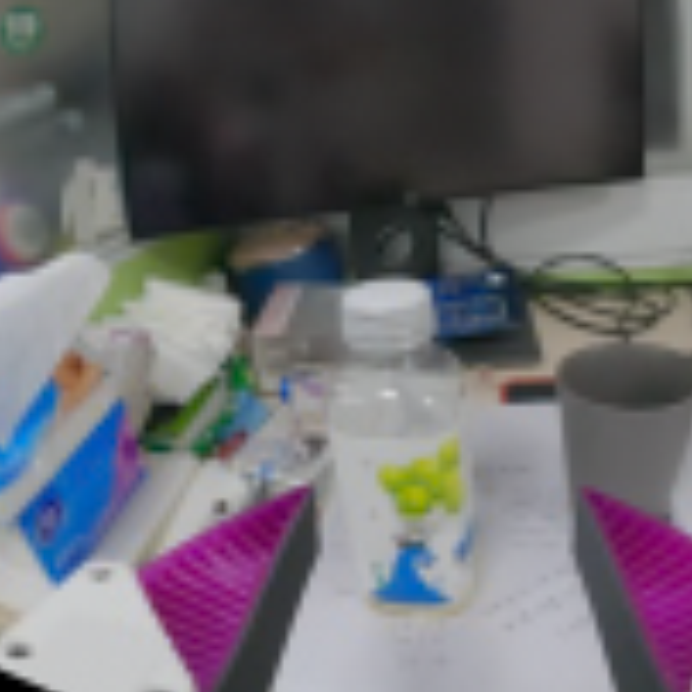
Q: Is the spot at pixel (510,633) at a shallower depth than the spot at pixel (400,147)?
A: Yes
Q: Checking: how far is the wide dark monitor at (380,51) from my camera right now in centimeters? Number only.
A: 52.3
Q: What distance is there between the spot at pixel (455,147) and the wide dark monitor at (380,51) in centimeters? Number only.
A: 12.4
